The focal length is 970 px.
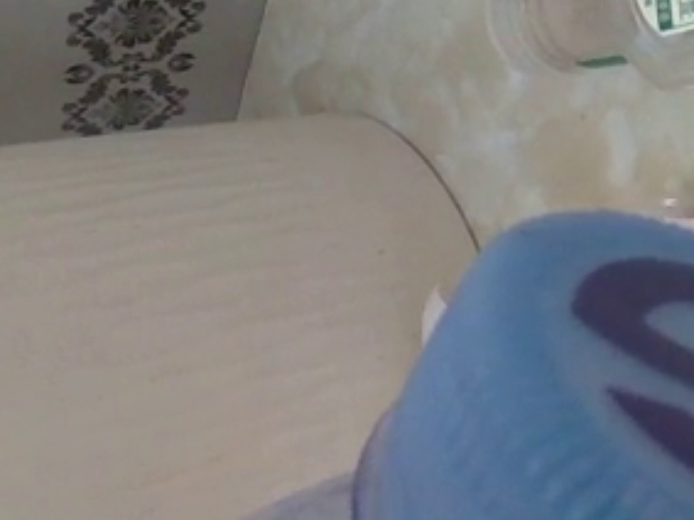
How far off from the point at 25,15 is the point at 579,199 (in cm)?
27.4

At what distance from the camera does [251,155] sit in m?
0.406

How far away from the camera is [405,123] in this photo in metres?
0.441

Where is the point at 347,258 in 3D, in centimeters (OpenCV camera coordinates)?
(0.0, 0.0, 38.0)

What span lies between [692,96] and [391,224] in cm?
13.3

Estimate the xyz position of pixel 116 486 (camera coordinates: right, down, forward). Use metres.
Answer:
(-0.076, 0.074, 0.310)

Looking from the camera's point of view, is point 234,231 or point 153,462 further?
point 234,231

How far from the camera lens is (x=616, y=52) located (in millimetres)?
277

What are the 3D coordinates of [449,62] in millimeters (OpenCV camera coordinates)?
(41, -78, 405)

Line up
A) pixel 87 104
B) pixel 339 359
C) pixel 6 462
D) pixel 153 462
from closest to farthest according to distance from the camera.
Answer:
pixel 6 462, pixel 153 462, pixel 339 359, pixel 87 104

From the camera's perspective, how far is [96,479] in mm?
307

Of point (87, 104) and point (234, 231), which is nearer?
point (234, 231)

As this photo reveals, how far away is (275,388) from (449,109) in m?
0.142

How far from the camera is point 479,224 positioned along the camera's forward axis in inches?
16.10

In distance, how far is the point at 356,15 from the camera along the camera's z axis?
45.6 cm

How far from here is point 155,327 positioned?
332 mm

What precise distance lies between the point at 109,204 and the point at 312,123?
4.73 inches

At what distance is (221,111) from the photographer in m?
0.580

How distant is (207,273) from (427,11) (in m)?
0.147

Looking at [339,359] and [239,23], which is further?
[239,23]

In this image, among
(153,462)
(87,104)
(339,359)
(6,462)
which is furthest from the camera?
(87,104)

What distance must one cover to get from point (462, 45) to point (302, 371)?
145mm

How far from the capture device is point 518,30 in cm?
30.1
